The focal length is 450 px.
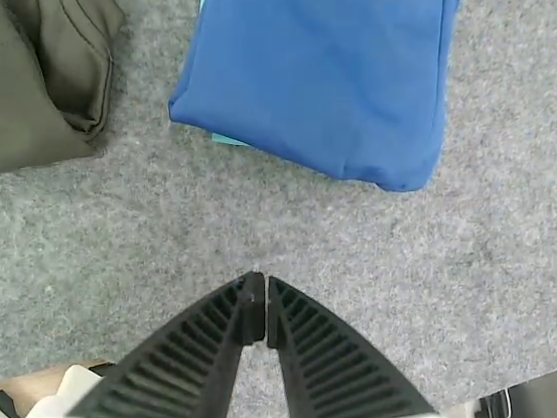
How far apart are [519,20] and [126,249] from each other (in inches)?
12.24

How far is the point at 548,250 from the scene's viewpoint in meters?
0.34

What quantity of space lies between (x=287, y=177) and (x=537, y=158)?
0.644 feet

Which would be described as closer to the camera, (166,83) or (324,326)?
(324,326)

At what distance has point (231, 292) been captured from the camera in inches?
5.06

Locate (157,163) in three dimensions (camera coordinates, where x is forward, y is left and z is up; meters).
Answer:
(0.257, 0.067, 0.025)

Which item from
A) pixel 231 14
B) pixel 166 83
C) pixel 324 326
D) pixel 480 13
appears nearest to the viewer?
pixel 324 326

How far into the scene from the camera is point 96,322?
25.0 cm

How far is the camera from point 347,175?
25.3 cm

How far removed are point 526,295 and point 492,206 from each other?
7.4 cm

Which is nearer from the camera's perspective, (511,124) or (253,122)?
(253,122)

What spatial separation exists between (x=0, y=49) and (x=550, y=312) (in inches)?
15.64

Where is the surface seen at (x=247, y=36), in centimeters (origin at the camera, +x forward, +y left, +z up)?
(22.9, 1.5, 8.6)

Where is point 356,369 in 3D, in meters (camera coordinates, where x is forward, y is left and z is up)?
(0.096, -0.016, -0.034)

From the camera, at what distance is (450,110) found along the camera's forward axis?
31.1cm

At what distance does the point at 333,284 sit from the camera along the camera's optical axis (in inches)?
11.40

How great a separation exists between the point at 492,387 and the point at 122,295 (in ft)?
0.87

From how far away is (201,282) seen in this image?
26.5cm

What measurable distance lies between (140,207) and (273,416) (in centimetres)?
15.0

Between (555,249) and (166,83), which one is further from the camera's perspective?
(555,249)

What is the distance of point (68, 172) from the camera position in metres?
0.24

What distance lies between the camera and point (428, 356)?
31.1 cm

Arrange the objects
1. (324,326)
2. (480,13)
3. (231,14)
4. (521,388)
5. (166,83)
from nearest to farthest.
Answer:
1. (324,326)
2. (231,14)
3. (166,83)
4. (480,13)
5. (521,388)
